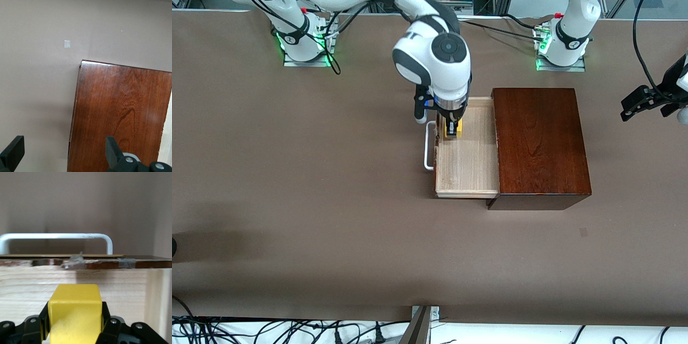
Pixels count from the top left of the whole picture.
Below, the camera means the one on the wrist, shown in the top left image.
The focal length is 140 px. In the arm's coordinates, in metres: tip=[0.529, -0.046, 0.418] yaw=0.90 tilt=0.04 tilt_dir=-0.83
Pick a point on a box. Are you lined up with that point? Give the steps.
Box: pixel (119, 114)
Spot straight below the gripper: (71, 89)
Error right in the image ≈ 0.135 m
Error up in the image ≈ -0.043 m
Image right, in the arm's axes = (cos(yaw), sin(yaw)) = (cos(0.90), sin(0.90)) = (0.622, 0.783)
Image up, in the arm's axes = (-sin(yaw), cos(yaw)) = (-0.783, 0.622)
Move = error right × image right + error up × image up = 0.135 × (0.622, 0.783) + (-0.043) × (-0.783, 0.622) = (0.118, 0.079) m
New position = tip + move = (0.529, -0.046) + (0.118, 0.079) = (0.647, 0.033) m
Distance to move = √(0.118² + 0.079²) = 0.142 m
Lined up (within 0.02 m)? 0.142 ≥ 0.02, so no
